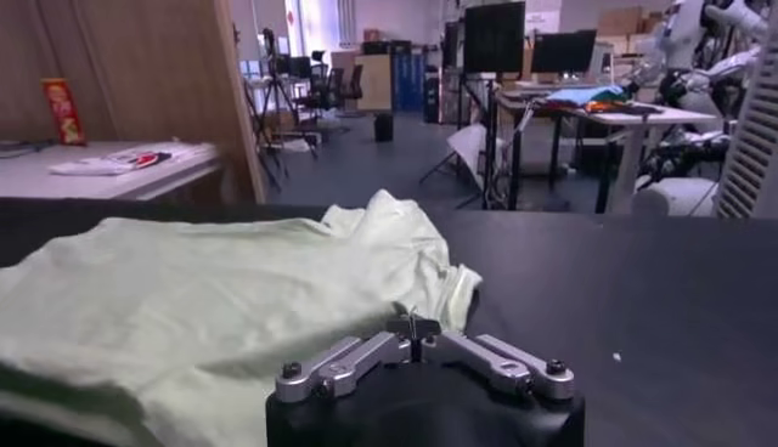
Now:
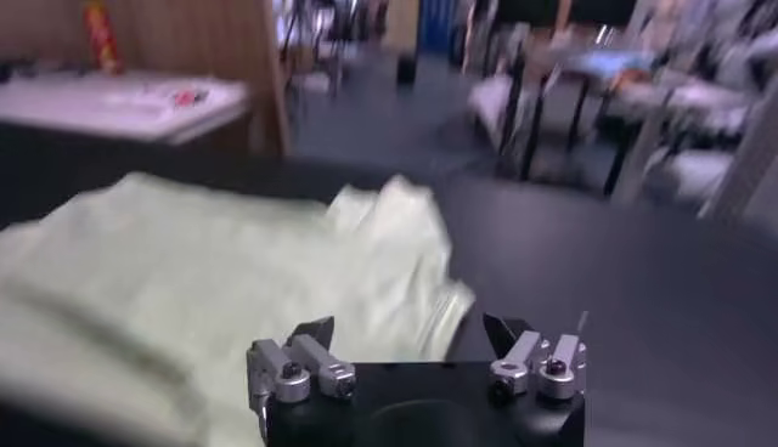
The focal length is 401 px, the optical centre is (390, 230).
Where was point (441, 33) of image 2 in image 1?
[415, 95]
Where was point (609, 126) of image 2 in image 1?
[587, 163]
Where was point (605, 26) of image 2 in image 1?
[567, 72]
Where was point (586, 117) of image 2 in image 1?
[563, 156]
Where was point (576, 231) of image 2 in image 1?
[584, 250]
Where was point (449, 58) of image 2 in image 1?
[424, 116]
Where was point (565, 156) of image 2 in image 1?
[549, 191]
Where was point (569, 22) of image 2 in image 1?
[532, 71]
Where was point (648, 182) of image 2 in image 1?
[635, 210]
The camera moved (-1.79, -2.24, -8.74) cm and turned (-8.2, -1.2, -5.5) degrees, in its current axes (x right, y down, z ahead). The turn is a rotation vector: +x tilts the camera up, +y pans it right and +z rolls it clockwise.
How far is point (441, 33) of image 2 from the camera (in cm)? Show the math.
In image 1: (415, 95)
Lens distortion: small
Without the rotation = (415, 95) rotated by (8.2, 1.2, 5.5) degrees = (442, 31)
Parallax in y = 31 - 33 = -2 px, too small to triangulate
Estimated depth ≈ 726.6 cm
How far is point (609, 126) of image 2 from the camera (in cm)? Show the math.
In image 1: (587, 163)
Lens distortion: small
Without the rotation = (587, 163) rotated by (8.2, 1.2, 5.5) degrees = (613, 122)
Parallax in x = 613 - 609 = 4 px, too small to triangulate
Estimated depth ≈ 362.1 cm
